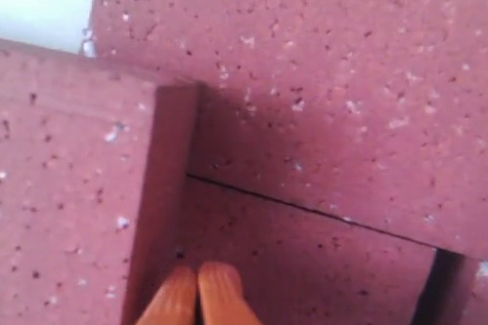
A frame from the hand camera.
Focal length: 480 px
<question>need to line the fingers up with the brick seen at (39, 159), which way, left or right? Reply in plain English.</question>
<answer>Measured against the claw, the brick seen at (39, 159) lies left.</answer>
